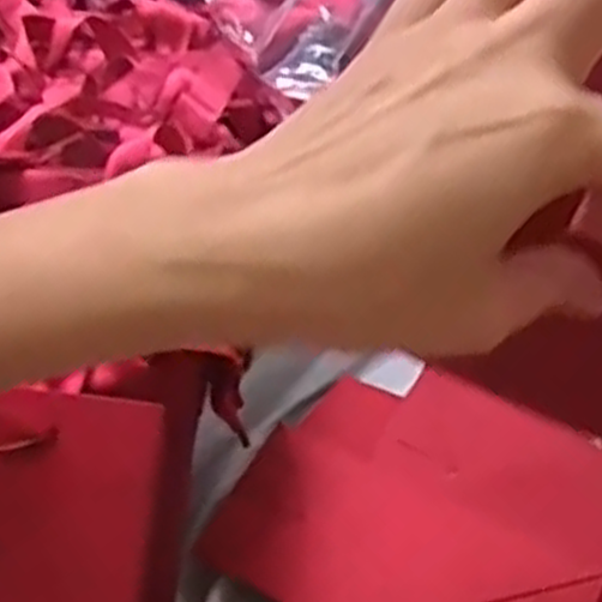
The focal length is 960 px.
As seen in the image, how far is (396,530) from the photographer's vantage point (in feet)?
1.251

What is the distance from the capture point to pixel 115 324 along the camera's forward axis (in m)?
0.217

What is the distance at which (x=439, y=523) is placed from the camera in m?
0.384

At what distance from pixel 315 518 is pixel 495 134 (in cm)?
20.7

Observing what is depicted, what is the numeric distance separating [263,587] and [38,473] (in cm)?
10.9

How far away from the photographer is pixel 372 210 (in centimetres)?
21.9

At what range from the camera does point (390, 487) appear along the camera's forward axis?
0.392 m

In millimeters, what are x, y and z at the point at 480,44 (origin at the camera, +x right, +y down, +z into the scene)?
(40, -58, 237)

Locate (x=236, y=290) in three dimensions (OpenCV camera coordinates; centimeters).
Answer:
(-1.5, -0.2, 21.6)

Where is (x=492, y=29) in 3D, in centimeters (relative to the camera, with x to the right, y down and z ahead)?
(4.3, -6.2, 23.8)

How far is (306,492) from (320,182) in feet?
0.642

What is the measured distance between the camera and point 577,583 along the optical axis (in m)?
0.369

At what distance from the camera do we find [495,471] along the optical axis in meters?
0.400

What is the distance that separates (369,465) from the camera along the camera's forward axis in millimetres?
399

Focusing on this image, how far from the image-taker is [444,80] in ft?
0.765
